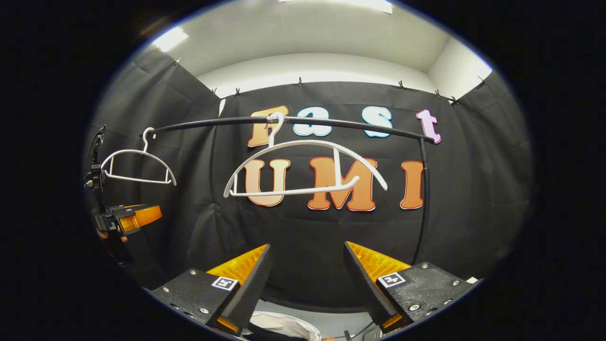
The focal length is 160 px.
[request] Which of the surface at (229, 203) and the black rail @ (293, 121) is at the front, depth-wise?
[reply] the black rail @ (293, 121)
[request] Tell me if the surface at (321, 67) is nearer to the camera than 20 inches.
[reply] no
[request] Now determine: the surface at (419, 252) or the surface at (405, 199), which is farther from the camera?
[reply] the surface at (405, 199)
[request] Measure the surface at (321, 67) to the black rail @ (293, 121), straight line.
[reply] 60.5 inches
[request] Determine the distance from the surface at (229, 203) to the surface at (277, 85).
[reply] 43.5 inches
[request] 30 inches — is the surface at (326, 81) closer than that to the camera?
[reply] no
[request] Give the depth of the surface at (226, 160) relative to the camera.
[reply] 38.6 inches
